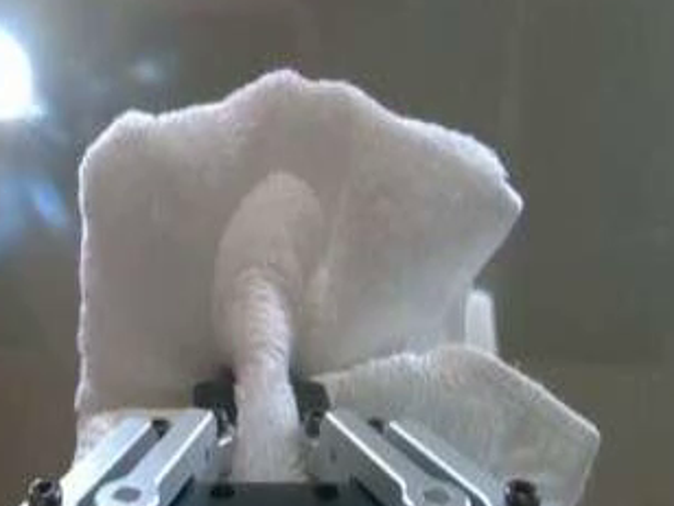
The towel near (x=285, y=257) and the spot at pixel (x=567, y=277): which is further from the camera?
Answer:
The spot at pixel (x=567, y=277) is deeper.
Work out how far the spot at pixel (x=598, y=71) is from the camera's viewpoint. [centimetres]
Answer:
That's 98.0 cm.
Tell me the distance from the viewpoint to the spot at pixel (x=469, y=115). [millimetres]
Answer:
1017 mm, roughly.
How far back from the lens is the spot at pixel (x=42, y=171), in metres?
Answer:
Depth: 1.092 m.
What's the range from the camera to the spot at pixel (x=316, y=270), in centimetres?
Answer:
That's 19.0 cm.
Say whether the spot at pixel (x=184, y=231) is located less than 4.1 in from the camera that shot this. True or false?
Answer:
false
